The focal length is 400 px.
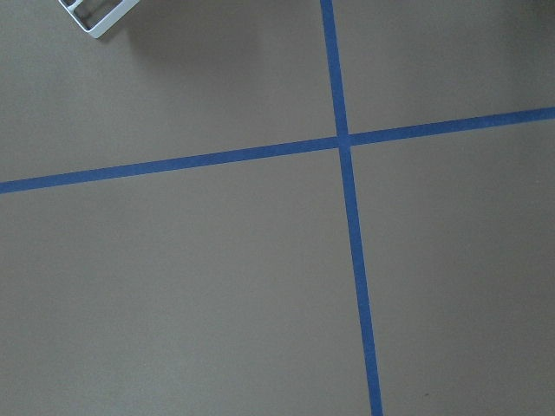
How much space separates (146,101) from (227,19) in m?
0.100

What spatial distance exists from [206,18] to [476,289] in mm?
329

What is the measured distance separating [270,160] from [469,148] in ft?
0.552

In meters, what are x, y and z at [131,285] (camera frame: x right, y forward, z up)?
(-0.132, 0.363, -0.068)

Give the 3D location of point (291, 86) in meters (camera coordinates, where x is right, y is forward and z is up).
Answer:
(0.012, 0.347, 0.107)

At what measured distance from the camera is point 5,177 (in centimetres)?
36.6

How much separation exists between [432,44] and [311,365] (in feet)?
0.965

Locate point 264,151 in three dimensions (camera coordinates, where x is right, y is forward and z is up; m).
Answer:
(-0.012, 0.351, 0.051)

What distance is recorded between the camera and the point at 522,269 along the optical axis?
0.341m

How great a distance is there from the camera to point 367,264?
34.9 centimetres

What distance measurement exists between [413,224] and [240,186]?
15.2 cm

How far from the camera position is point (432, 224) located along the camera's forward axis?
344 millimetres

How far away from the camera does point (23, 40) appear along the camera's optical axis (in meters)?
0.360

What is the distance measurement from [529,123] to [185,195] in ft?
0.981

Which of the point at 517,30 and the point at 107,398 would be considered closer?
the point at 517,30

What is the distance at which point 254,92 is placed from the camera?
34.9 centimetres

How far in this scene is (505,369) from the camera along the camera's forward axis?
0.345m

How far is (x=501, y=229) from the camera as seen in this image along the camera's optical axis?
0.341m

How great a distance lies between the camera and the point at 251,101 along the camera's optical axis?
1.147ft

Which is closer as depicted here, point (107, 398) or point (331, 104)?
point (331, 104)
